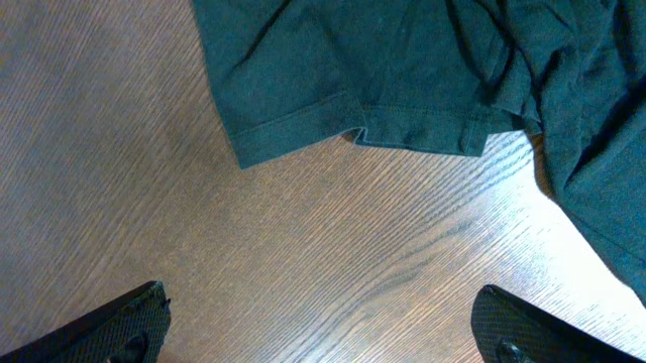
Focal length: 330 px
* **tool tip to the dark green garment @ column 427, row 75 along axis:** 5.2 inches
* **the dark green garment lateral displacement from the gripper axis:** right 2.5 inches
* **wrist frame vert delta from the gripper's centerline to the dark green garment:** up 1.9 inches
